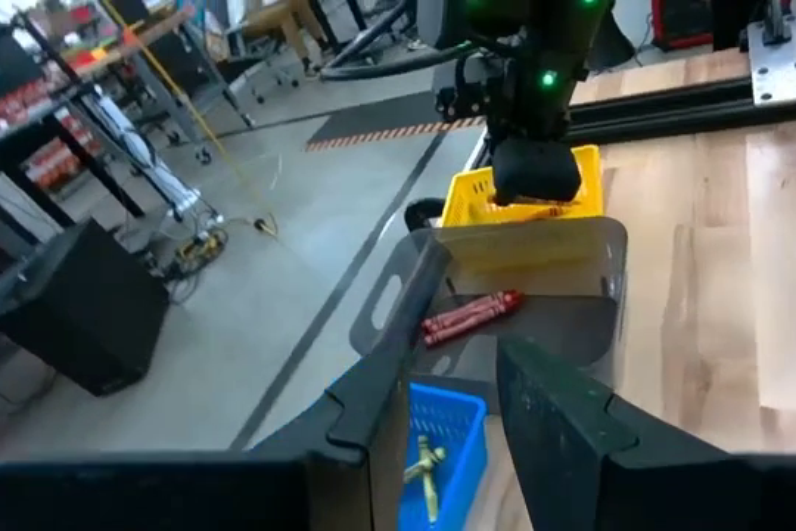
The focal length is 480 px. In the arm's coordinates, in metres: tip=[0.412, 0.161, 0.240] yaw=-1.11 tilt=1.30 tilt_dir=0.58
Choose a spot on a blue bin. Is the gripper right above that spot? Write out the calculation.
Blue bin: at (454, 421)
Where the gripper would land: below the image
Gap right in the image ~ -0.063 m
Gap up in the image ~ 0.132 m
Image right, in the arm's axes = (cos(yaw), sin(yaw)) = (cos(-1.11), sin(-1.11)) = (0.445, -0.896)
Image up, in the arm's axes = (-sin(yaw), cos(yaw)) = (0.896, 0.445)
Move = gap right * image right + gap up * image up = -0.063 * (0.445, -0.896) + 0.132 * (0.896, 0.445) = (0.090, 0.115) m
Goal = tip + move = (0.412, 0.161) + (0.090, 0.115) = (0.502, 0.276) m
Length of the move = sqrt(0.090**2 + 0.115**2) = 0.146 m
Lined up (within 0.02 m)? 0.146 >= 0.02, so no
